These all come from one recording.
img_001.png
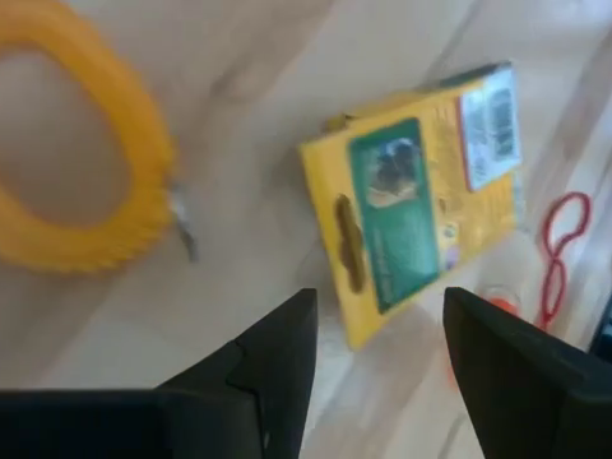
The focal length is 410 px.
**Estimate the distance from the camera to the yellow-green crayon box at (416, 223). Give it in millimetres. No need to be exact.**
~143mm

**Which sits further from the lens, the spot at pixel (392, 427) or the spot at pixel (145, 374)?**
the spot at pixel (392, 427)

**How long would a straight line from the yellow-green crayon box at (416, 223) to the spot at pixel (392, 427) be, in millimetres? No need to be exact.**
~92mm

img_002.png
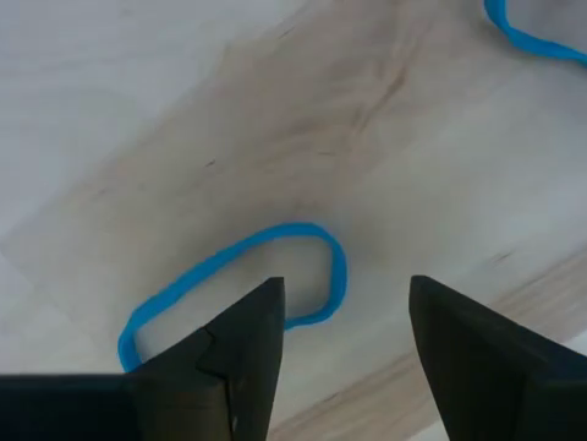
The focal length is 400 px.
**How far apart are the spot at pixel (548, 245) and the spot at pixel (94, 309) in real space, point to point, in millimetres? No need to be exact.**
~135mm

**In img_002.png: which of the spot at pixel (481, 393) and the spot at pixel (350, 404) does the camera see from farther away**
the spot at pixel (350, 404)

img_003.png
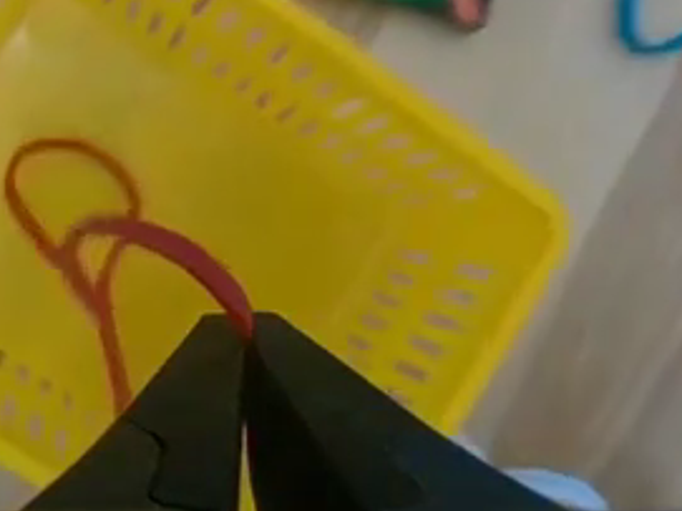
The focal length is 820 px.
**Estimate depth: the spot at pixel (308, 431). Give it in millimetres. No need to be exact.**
~74mm

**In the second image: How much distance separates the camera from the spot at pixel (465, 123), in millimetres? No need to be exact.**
~104mm

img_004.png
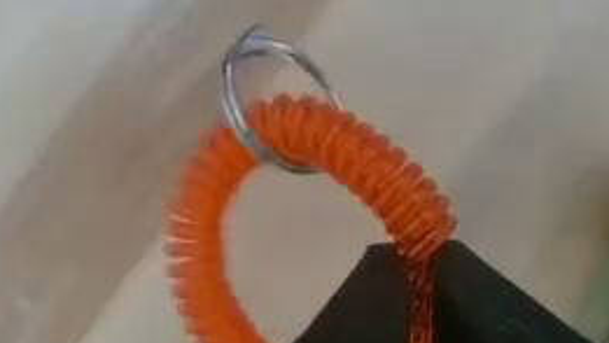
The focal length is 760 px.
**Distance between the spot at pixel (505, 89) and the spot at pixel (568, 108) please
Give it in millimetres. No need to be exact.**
~15mm

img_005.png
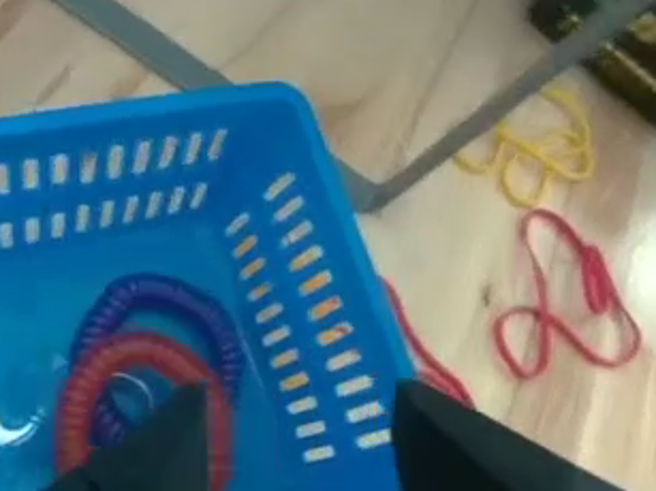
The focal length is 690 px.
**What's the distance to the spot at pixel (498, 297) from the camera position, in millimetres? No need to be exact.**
~280mm

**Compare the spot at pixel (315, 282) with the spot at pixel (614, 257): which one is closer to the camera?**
the spot at pixel (315, 282)

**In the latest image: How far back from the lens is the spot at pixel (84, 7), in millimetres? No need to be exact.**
~238mm

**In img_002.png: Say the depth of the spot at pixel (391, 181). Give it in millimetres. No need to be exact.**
~108mm

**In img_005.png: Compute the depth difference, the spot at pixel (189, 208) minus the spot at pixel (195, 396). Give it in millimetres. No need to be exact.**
~116mm

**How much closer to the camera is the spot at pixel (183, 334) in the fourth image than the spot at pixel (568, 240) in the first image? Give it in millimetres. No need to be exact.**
81mm

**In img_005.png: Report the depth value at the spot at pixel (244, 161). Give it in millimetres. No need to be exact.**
~199mm

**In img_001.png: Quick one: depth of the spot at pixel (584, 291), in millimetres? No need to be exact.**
~275mm

